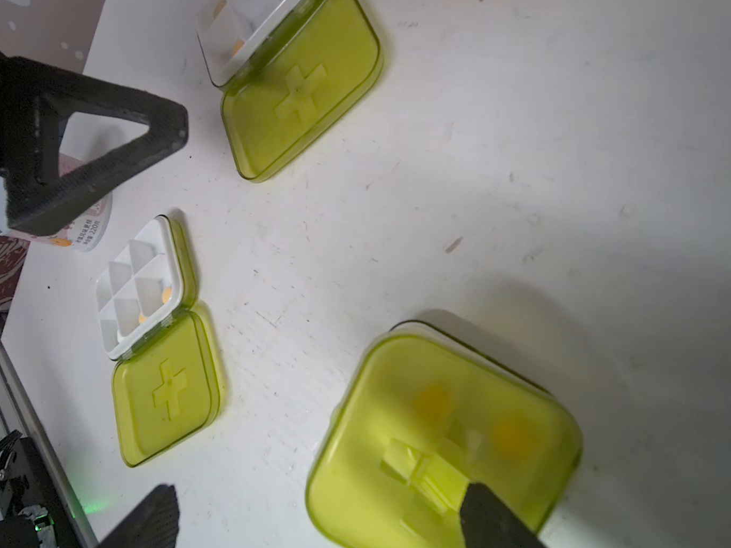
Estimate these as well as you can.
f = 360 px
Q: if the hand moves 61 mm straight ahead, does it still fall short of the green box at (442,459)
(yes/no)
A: No
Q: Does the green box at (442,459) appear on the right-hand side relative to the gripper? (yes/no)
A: Yes
